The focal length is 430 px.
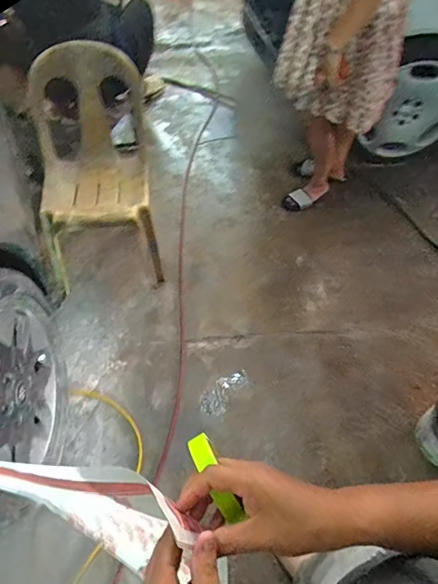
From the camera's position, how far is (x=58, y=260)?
5.462ft

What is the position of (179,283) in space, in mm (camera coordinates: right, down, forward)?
(-177, -37, 1898)

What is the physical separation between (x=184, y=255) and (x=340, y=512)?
164.3cm

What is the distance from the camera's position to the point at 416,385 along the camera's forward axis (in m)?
1.64

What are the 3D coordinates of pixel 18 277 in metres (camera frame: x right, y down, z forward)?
(-0.584, -0.043, 1.247)

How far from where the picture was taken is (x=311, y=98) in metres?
1.83

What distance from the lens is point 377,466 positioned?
150.3cm

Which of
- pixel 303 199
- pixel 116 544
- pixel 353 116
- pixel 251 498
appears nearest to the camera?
pixel 251 498

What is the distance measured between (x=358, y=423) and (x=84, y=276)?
1267 millimetres

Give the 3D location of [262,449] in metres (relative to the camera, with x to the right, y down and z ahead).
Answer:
(0.154, 0.557, 1.508)

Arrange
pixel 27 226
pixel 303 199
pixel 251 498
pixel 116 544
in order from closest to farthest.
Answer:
pixel 251 498, pixel 116 544, pixel 27 226, pixel 303 199

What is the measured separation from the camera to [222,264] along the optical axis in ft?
6.48

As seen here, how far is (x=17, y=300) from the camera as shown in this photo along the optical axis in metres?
1.24

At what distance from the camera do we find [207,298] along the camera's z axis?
1856mm

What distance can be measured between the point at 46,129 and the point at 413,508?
163.9cm

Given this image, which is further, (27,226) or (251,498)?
(27,226)

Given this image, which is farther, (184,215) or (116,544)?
(184,215)

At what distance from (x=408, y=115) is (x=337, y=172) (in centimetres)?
54.3

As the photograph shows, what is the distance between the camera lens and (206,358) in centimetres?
169.0

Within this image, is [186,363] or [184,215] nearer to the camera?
[186,363]

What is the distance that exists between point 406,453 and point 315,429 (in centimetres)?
32.0

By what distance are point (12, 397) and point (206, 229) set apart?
1169 millimetres

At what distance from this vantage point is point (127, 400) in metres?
1.57
